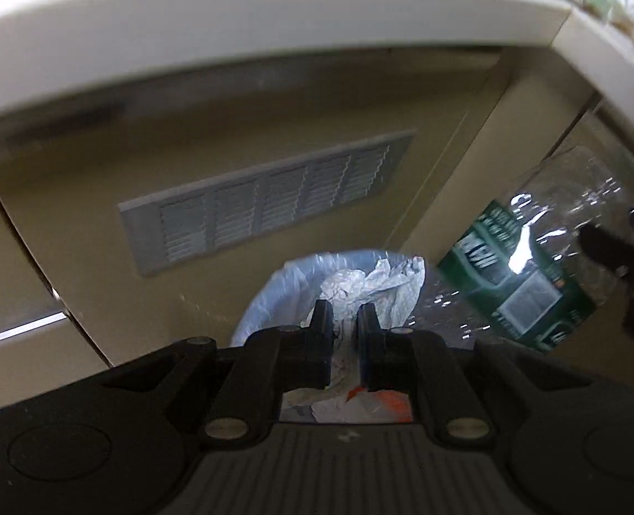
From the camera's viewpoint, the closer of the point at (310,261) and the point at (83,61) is the point at (83,61).
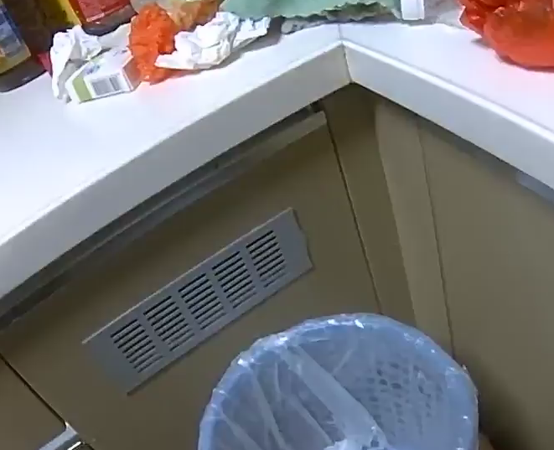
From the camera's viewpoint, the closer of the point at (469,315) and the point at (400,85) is the point at (400,85).
